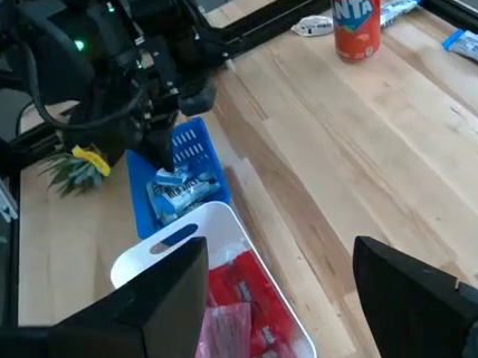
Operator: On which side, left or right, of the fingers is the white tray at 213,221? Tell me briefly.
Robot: The white tray at 213,221 lies to the gripper's left.
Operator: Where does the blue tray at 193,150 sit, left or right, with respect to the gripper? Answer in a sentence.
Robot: To line up with the blue tray at 193,150, the gripper must shift left.
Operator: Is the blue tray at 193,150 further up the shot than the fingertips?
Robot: Yes.
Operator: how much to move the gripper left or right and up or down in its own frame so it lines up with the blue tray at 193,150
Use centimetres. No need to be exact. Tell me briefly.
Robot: Go 9 centimetres to the left and 7 centimetres down.
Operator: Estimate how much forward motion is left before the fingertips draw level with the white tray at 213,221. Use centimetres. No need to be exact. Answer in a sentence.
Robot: Moving straight along its axis, the tool tip reaches the level of the white tray at 213,221 after 25 centimetres.
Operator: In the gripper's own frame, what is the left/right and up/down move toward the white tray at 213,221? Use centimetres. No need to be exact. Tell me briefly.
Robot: Go 5 centimetres to the left and 11 centimetres down.
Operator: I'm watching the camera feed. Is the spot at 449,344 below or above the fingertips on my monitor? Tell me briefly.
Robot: In the image, the spot at 449,344 is below the fingertips.
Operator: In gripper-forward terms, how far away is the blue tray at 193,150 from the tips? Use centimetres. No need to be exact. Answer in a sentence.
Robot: To be level with the blue tray at 193,150, the gripper must still advance 41 centimetres.
